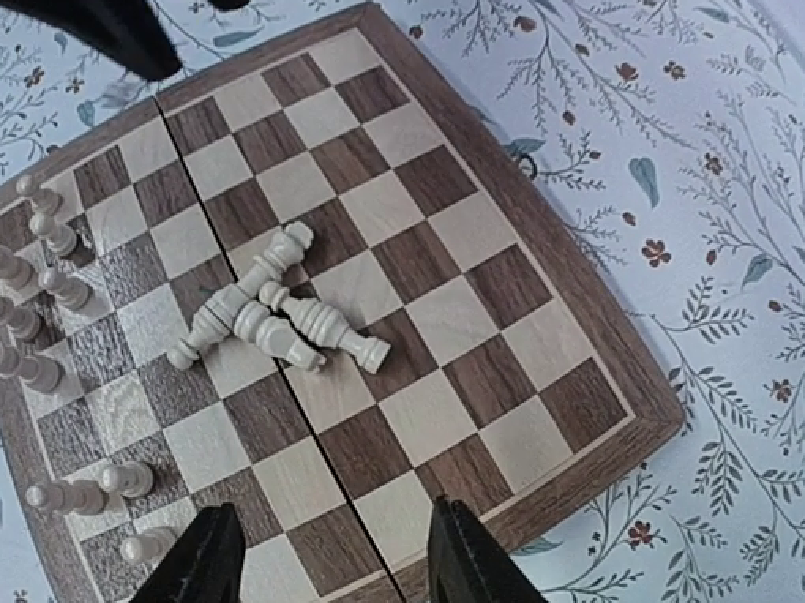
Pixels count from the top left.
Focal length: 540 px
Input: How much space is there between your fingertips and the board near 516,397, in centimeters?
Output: roughly 13.6 cm
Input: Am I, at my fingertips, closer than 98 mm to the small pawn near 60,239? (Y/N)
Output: N
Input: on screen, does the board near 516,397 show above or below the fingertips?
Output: above
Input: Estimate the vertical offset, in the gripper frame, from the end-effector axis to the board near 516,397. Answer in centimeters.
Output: down by 5.3 cm
